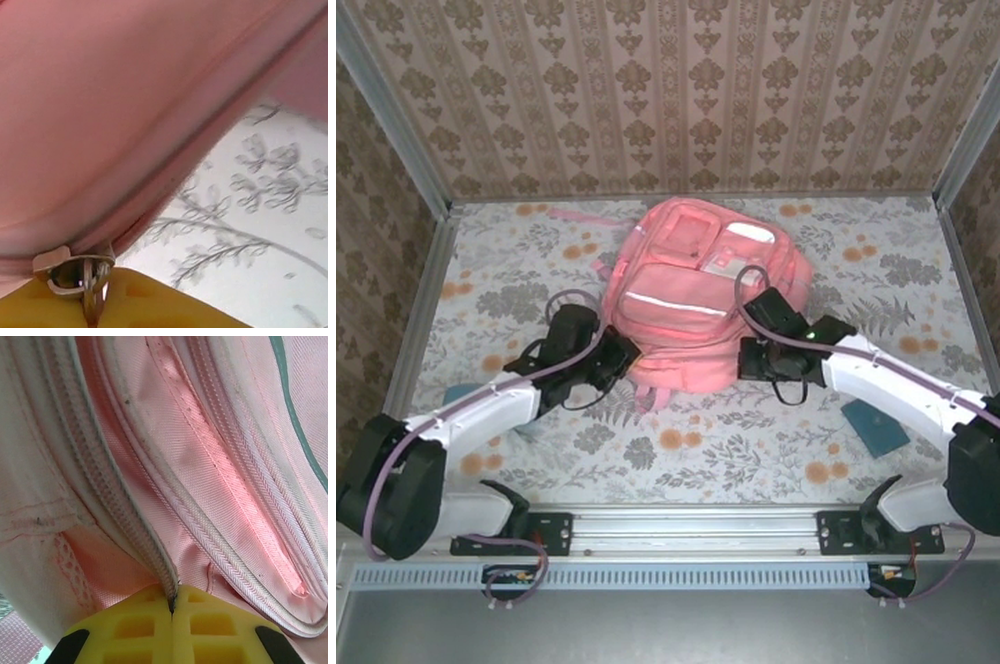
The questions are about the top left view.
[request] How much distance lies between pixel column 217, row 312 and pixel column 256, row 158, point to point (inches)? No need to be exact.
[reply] About 5 in.
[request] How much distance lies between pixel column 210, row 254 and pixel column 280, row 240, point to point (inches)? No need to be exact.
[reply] About 1 in.
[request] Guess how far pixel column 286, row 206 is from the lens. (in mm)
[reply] It's roughly 187 mm from the lens.
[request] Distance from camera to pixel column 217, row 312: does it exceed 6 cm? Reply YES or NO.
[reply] YES.
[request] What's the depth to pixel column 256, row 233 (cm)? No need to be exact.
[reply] Close to 19 cm.
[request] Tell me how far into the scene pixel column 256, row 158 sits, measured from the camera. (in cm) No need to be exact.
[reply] 19 cm from the camera.
